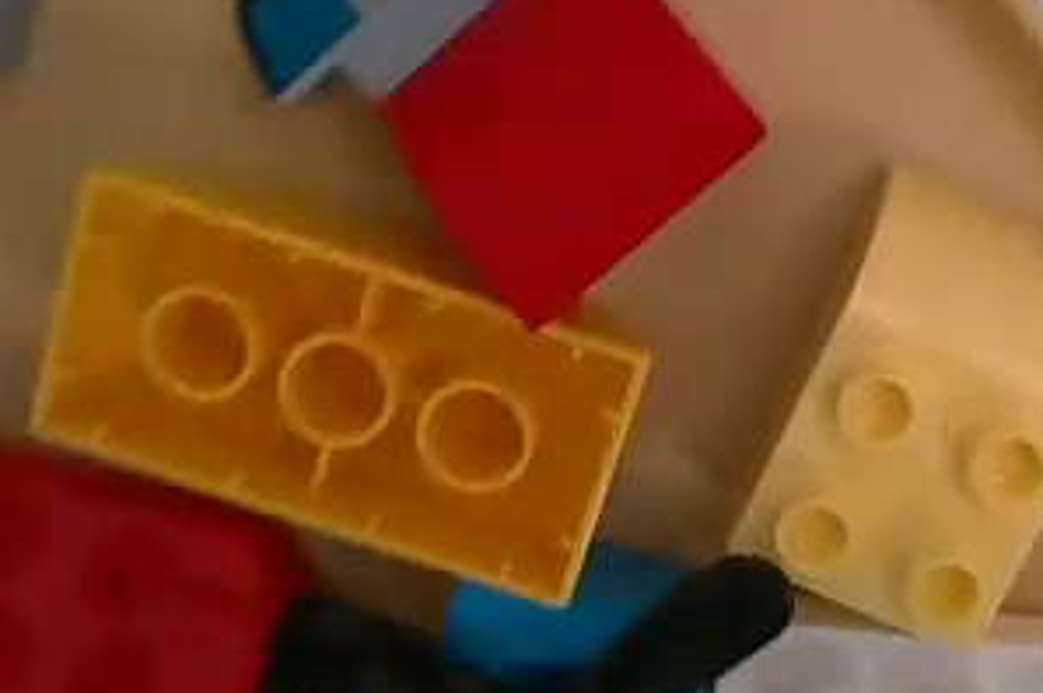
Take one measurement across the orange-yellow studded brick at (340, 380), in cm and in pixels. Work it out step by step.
Physical size ≈ 6.6 cm
Edges: (57, 286), (615, 472)
Size in pixels = √((615 − 57)² + (472 − 286)²) = 588 px
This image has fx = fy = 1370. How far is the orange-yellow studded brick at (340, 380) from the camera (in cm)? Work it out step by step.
Distance = focal length × physical size / size in pixels = 1370 × 6.6 / 588 = 15.4 cm
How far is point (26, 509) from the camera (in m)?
0.163
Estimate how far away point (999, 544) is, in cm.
15.8
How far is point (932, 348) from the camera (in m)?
0.152
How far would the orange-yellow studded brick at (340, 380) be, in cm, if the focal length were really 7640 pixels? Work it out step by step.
Distance = focal length × physical size / size in pixels = 7640 × 6.6 / 588 = 85.8 cm
